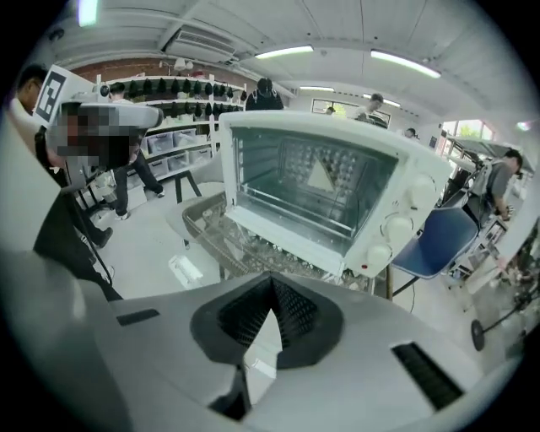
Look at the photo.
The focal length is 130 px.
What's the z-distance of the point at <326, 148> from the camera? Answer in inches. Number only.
15

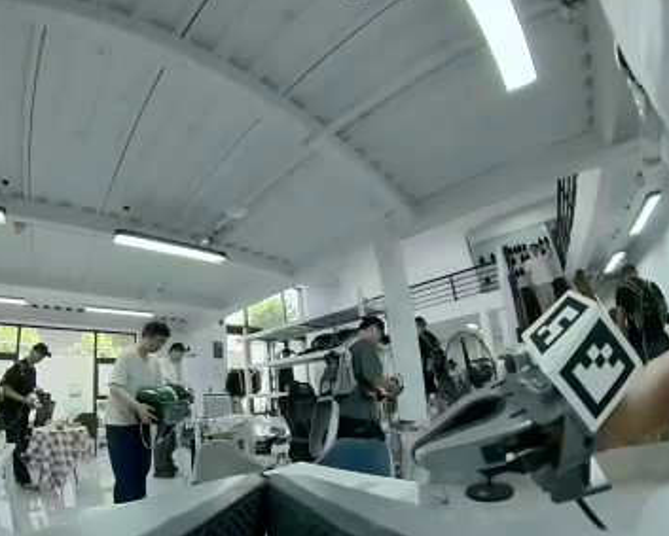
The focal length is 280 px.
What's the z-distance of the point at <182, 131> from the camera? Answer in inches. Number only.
77

